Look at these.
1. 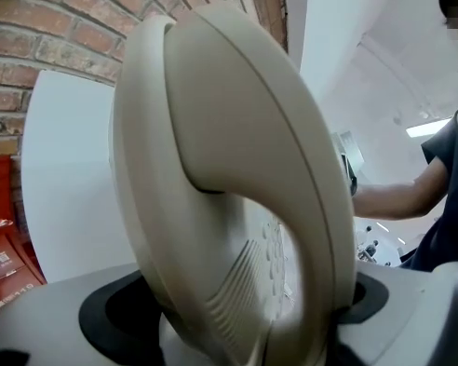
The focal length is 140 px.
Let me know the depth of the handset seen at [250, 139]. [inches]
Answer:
Around 2.0 inches.
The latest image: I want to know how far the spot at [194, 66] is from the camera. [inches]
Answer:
Around 2.1 inches.
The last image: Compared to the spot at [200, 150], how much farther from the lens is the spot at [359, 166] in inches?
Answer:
Around 3.9 inches.
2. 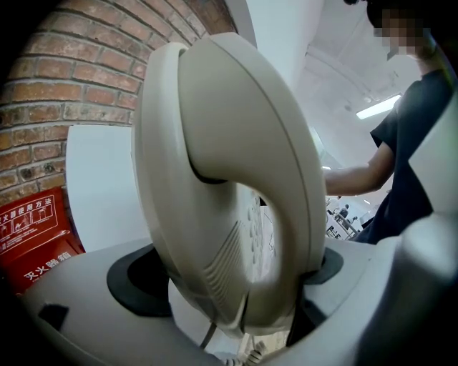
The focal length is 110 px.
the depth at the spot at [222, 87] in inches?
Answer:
Around 1.8 inches.
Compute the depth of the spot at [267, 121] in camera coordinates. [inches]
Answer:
Around 1.8 inches.
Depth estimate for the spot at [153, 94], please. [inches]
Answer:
Around 1.6 inches.
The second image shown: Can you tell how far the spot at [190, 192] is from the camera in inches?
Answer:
Around 2.1 inches.
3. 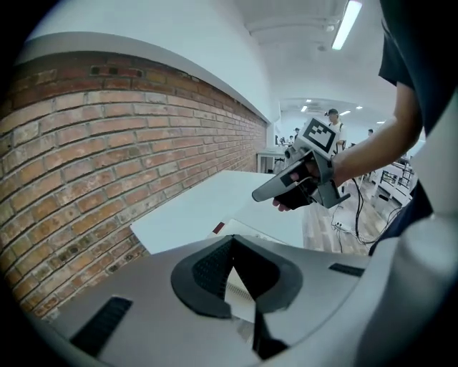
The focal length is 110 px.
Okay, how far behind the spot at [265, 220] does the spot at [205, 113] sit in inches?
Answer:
Around 11.7 inches.
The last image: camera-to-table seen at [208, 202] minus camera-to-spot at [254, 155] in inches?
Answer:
Around -52.4 inches.
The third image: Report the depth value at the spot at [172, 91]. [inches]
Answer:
Around 16.9 inches.
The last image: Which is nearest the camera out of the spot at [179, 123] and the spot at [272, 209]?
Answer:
The spot at [272, 209].
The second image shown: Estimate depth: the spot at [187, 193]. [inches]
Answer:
Around 2.0 inches.
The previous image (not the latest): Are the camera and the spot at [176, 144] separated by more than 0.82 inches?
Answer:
Yes.
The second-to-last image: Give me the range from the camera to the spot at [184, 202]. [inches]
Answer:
Around 1.9 inches.
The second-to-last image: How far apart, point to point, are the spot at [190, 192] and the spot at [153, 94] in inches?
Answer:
Around 2.2 inches.
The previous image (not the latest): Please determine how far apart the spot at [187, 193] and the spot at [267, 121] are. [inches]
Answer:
Around 2.0 inches.
